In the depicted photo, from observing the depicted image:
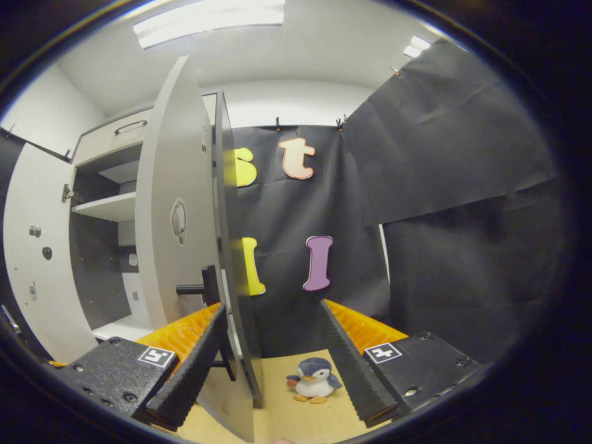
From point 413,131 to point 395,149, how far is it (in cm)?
13.5

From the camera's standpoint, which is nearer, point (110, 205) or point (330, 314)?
point (330, 314)

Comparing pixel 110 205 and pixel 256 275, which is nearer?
pixel 110 205

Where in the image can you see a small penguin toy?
(314, 379)

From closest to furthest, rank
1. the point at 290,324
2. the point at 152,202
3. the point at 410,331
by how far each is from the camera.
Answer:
the point at 152,202, the point at 410,331, the point at 290,324

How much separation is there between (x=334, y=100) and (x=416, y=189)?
130.7 centimetres

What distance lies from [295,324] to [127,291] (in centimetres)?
78.0

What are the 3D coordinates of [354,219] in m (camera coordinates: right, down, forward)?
(0.301, -0.013, 0.990)

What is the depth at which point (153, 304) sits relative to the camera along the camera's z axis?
9.6 cm

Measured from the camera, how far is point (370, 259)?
0.949m

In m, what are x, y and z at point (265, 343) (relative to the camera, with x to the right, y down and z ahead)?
(-0.130, 0.695, 0.815)

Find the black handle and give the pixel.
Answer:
(206, 287)

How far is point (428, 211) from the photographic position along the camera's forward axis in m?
0.587

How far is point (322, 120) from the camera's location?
1.231 m

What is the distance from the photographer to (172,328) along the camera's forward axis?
0.283ft

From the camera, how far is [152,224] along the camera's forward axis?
0.107 metres

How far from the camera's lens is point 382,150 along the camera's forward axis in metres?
0.791

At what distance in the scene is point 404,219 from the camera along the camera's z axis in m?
0.720

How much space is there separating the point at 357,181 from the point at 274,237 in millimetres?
571
